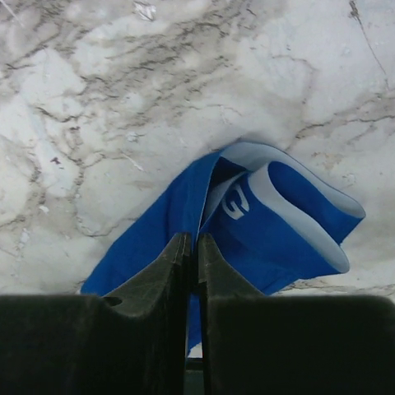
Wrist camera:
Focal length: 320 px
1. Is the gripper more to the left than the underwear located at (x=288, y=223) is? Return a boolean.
true
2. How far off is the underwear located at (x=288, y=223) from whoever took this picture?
0.175 metres
